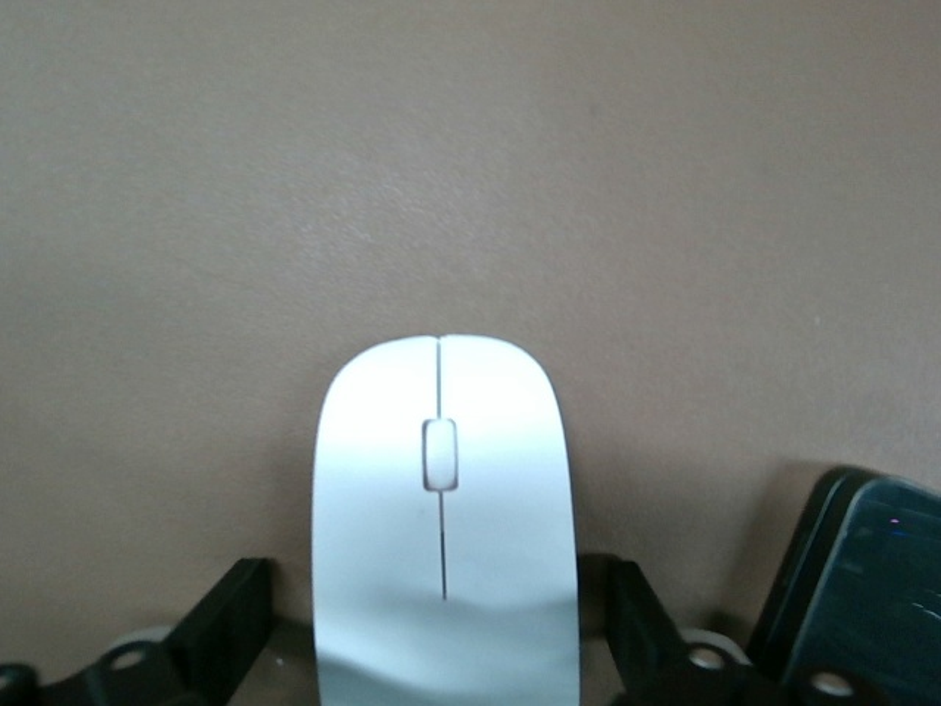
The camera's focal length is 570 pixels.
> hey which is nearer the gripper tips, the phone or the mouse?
mouse
